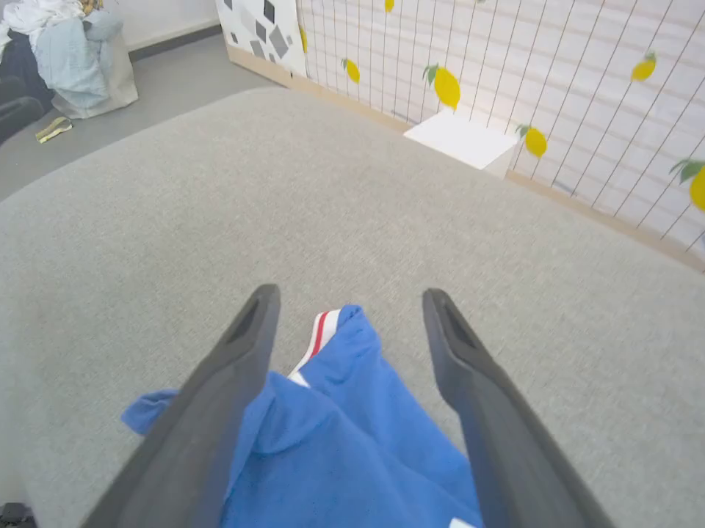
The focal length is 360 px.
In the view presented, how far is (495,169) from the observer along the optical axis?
76.6 cm

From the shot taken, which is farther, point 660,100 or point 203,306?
point 660,100

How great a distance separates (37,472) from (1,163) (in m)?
1.270

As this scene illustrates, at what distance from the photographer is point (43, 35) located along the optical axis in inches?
35.39

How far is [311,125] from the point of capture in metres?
0.459

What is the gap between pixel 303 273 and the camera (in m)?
0.294

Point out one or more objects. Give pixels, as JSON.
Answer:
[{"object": "garment", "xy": [336, 441]}]

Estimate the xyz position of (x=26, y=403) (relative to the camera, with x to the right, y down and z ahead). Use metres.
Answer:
(-0.232, 0.100, 0.238)

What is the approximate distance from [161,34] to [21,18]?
2.119 ft

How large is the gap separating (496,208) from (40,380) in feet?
1.321

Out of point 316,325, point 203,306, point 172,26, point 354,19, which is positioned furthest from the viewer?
point 172,26

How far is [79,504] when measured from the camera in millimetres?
196

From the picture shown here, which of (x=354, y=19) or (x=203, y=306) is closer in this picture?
(x=203, y=306)

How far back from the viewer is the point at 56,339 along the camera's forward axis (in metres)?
0.272

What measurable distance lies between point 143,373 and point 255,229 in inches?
5.92

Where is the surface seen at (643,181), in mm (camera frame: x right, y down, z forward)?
(506, -144, 633)

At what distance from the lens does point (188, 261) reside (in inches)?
12.19

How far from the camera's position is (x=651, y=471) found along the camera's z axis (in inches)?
8.00
